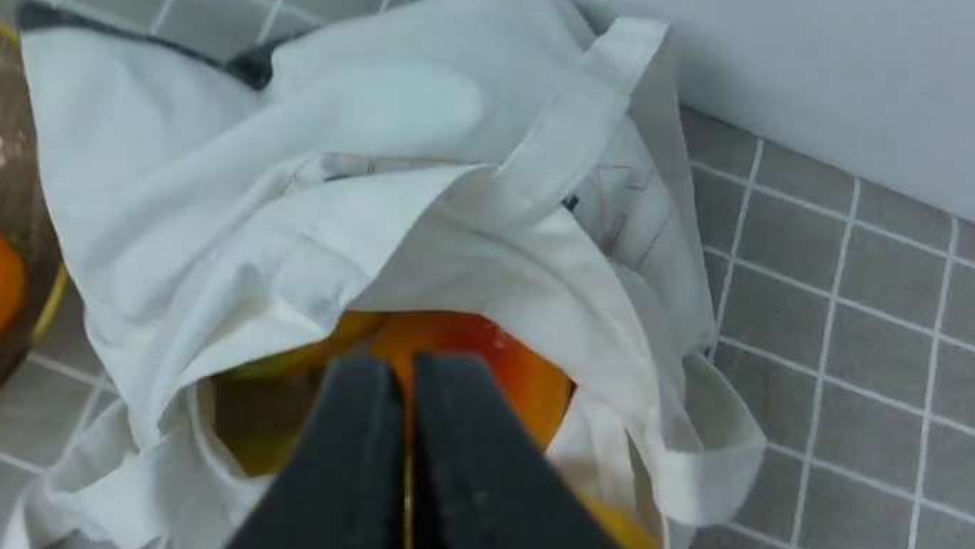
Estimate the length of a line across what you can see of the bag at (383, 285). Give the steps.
Actual span ≈ 23.9 cm
Edge pixels: (84, 301), (703, 268)
Apparent span = √((703 − 84)² + (301 − 268)²) = 620 px
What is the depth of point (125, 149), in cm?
47.2
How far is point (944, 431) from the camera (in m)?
0.576
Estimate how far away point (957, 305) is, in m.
0.607
